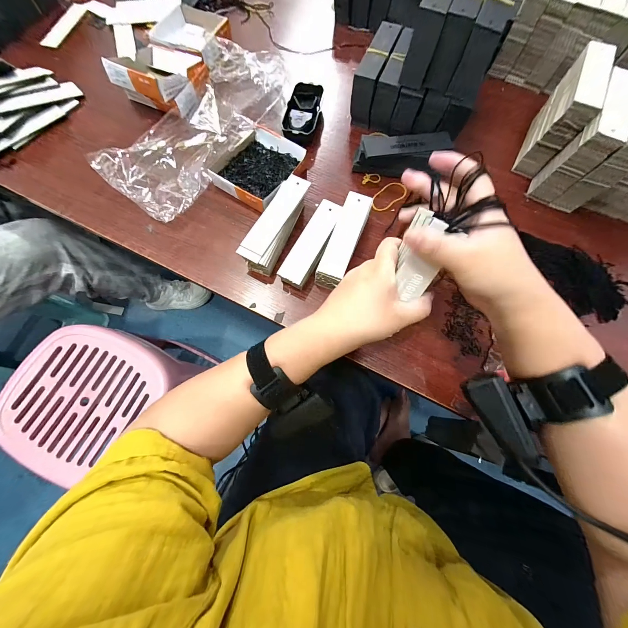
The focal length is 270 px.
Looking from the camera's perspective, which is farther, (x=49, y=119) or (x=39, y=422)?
(x=39, y=422)

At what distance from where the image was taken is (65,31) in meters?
0.51

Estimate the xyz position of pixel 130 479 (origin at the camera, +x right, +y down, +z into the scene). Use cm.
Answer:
(-13.4, 12.1, 19.7)

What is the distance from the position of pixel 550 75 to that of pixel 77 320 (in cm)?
146.9

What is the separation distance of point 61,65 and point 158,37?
191 millimetres

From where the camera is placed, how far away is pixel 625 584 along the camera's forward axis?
188 millimetres

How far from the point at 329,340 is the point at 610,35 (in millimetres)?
635

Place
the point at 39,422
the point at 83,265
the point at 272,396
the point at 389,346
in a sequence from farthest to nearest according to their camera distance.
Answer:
the point at 83,265 → the point at 39,422 → the point at 389,346 → the point at 272,396

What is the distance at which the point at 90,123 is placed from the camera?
455mm

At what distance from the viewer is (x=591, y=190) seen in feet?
1.20

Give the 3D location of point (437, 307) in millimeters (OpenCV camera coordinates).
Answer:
(162, -8, 352)

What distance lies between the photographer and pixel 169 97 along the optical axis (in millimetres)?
418

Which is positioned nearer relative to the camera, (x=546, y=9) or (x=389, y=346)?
(x=389, y=346)

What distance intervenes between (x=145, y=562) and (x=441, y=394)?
0.989 ft

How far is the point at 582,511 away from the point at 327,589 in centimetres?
20.8

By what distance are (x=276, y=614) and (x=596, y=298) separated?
1.585 feet

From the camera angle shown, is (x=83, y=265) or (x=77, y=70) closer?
(x=77, y=70)

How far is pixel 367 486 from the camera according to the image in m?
0.44

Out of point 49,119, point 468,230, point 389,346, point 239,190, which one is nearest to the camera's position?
point 468,230

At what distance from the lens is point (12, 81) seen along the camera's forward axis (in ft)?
1.39

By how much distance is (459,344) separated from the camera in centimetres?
34.0

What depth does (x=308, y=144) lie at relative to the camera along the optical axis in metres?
0.43

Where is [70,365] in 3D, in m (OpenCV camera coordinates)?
(-0.526, 0.112, 0.583)
